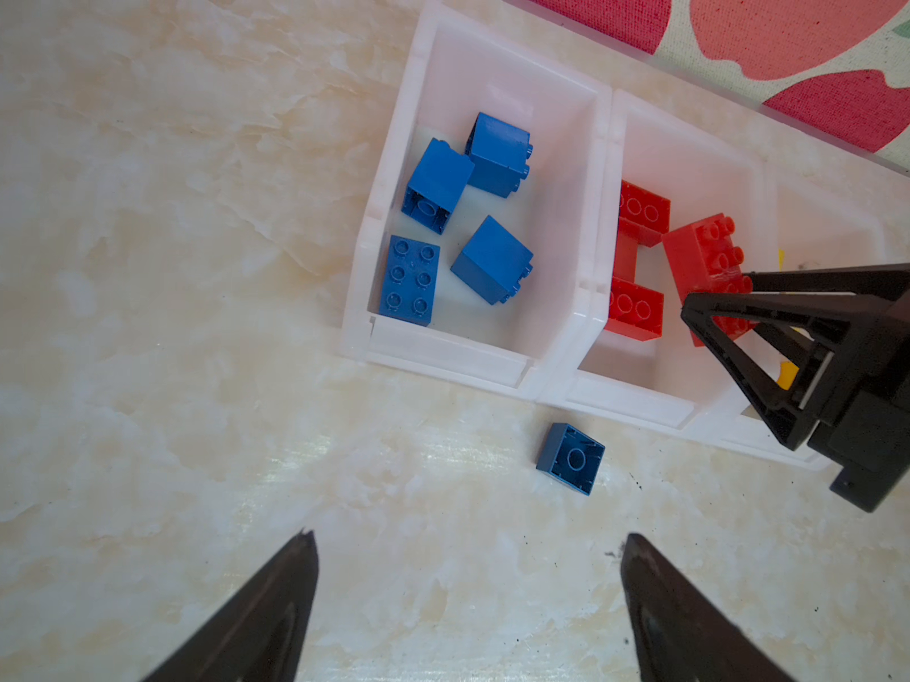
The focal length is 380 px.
What's the camera depth reading for the containers at <451, 353>? Tell me briefly.
About 21.0 cm from the camera.
If we only count the gripper's forward direction, how far is the loose blue brick at <571, 457> from the fingertips? Tell me briefly.
12.8 cm from the fingertips.
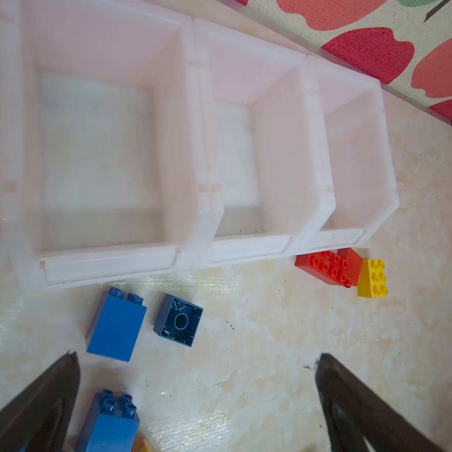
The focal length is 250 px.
What's the camera depth reading for the containers at <201, 157>? Tell me briefly.
About 17.7 cm from the camera.
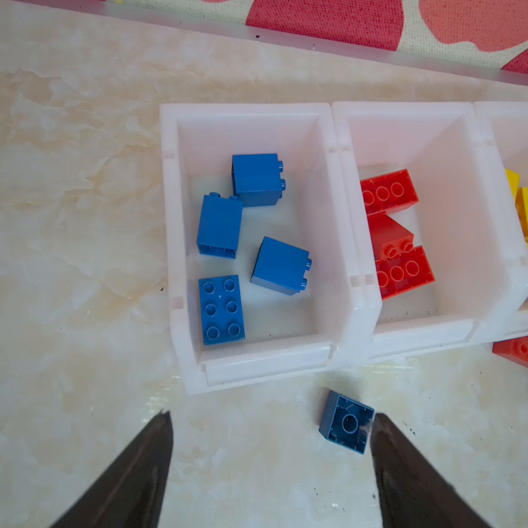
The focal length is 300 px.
What's the camera depth reading for the blue square brick at <347, 427>? Tell me briefly.
About 22.8 cm from the camera.
